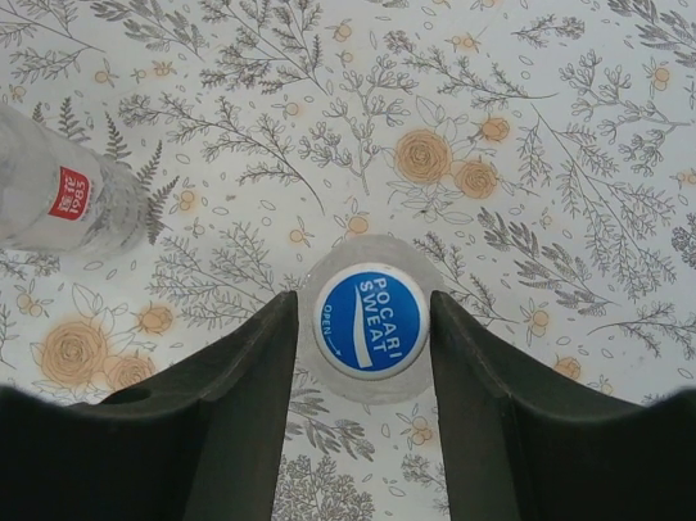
(1) Which side edge of the image does the blue cap at <371, 317> manage to be nearer to than the bottle at <35, 191>, right or left?
Solution: right
(2) Which piece, right or left, would the blue cap at <371, 317> land in if the picture were sliced top to bottom at a point between the bottle at <35, 191> and the blue cap at <371, 317>?
Solution: right
(3) In a re-render with exponential distance fog, which would show weaker contrast, the blue cap at <371, 317> or the bottle at <35, 191>?
Solution: the bottle
